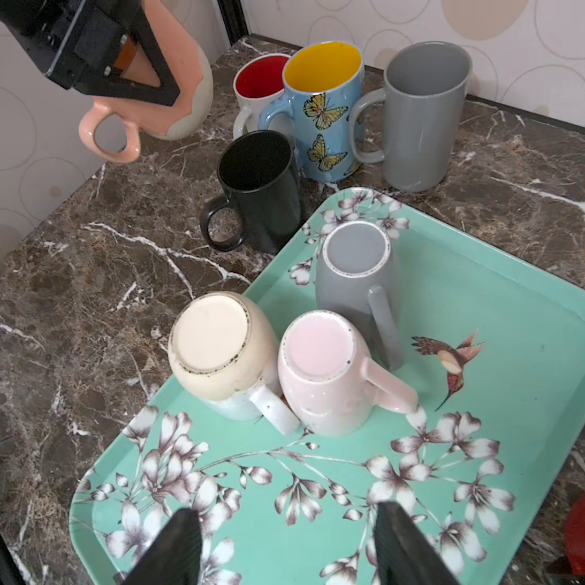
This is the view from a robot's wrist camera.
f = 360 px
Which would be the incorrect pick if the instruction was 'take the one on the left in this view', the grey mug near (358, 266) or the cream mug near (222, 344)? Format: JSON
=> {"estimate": "the grey mug"}
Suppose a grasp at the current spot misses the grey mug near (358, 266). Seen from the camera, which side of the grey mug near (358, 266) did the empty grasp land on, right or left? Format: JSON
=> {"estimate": "left"}
